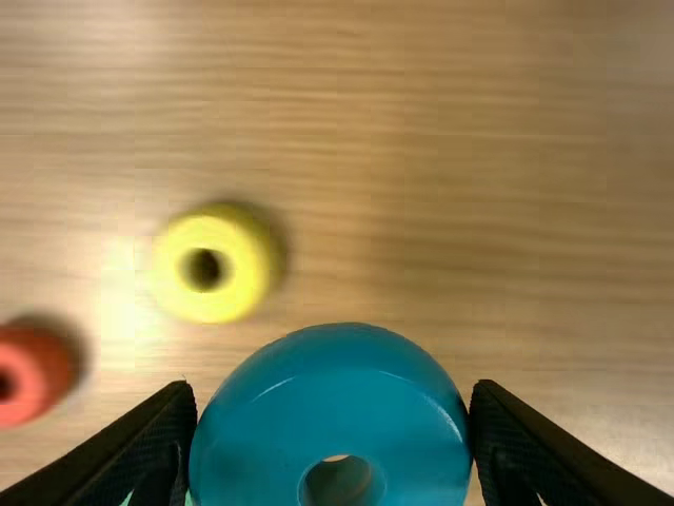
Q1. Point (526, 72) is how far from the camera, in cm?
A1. 16.7 cm

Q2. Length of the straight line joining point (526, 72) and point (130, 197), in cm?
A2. 17.4 cm

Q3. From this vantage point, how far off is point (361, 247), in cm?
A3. 17.9 cm

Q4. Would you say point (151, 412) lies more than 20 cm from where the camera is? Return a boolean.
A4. false

